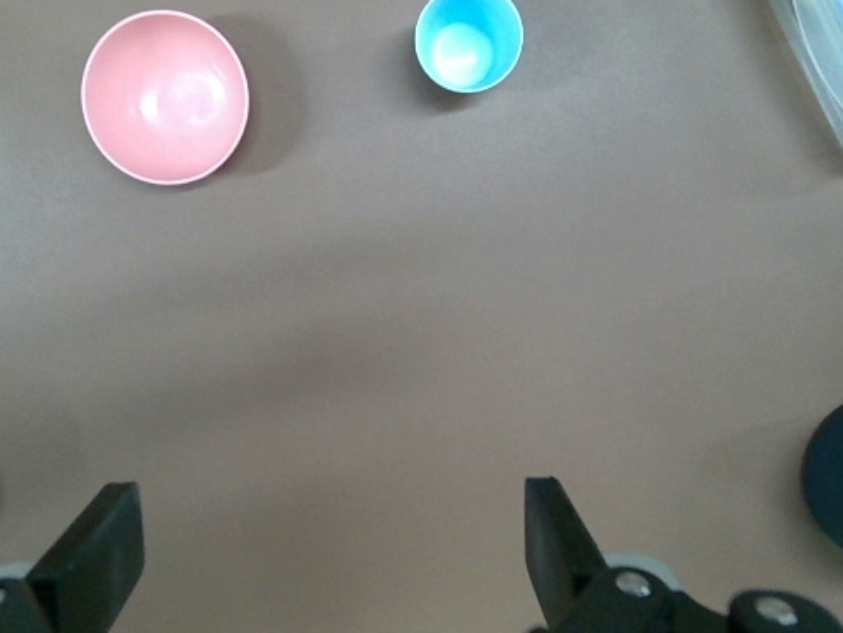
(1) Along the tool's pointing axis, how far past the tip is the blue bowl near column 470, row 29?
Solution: Looks like 390 millimeters.
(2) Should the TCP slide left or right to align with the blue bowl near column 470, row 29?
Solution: Right.
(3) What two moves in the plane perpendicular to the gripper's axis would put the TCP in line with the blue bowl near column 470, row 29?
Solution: You'd move 89 millimeters right and 196 millimeters up.
